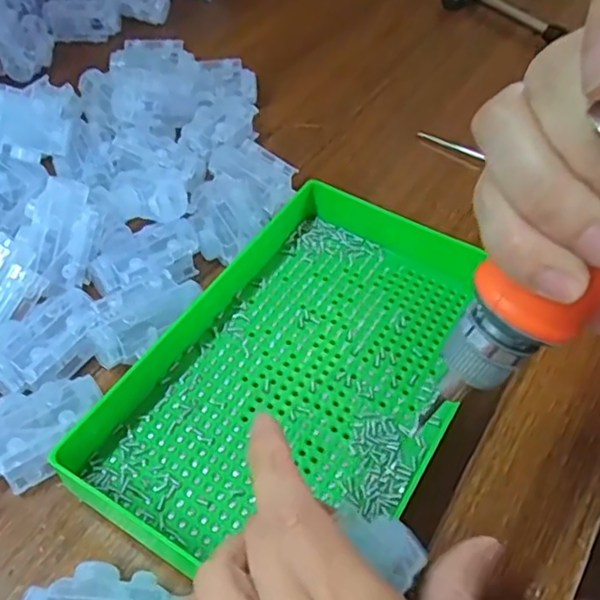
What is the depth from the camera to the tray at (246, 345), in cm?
34.7
